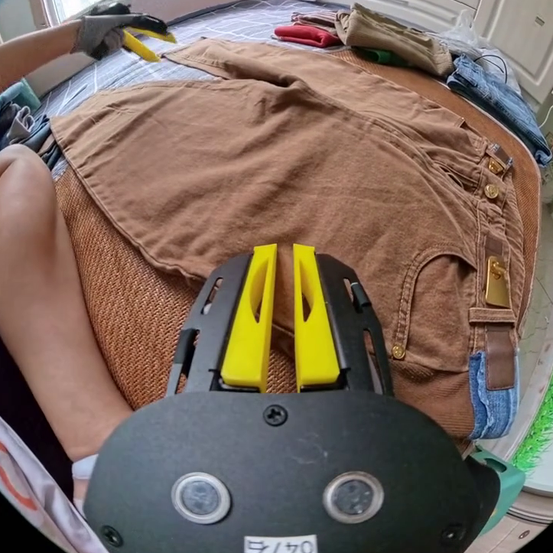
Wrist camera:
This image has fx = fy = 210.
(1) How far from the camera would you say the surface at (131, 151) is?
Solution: Estimated at 290 millimetres.
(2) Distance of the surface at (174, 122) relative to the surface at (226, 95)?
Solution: Approximately 121 millimetres.
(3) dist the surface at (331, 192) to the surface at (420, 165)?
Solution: Roughly 145 millimetres in a straight line.
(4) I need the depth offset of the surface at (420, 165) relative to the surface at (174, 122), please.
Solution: Just about -88 millimetres.
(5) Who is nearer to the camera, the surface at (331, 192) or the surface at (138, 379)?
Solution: Should be the surface at (138, 379).
